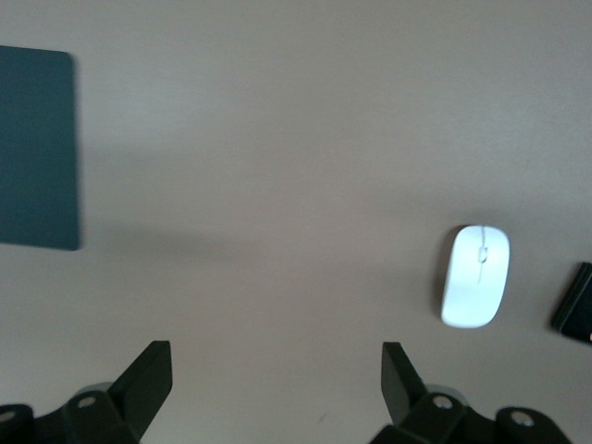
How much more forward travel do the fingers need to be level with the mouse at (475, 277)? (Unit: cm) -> 19.4
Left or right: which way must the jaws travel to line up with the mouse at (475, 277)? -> right
